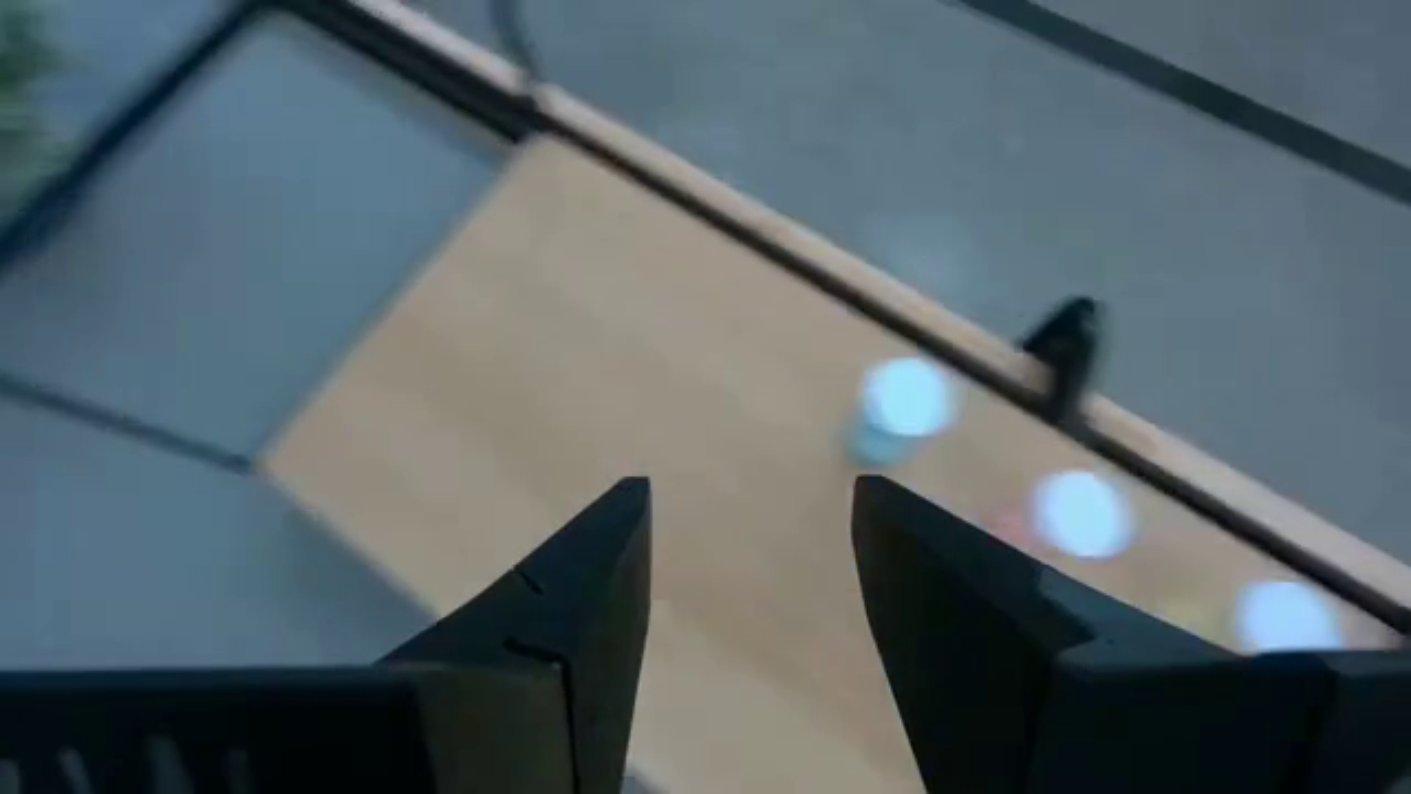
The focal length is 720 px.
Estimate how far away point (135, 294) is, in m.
0.37
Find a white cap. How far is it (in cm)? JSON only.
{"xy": [909, 404], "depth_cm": 22.6}
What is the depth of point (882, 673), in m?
0.26
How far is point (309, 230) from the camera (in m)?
0.38
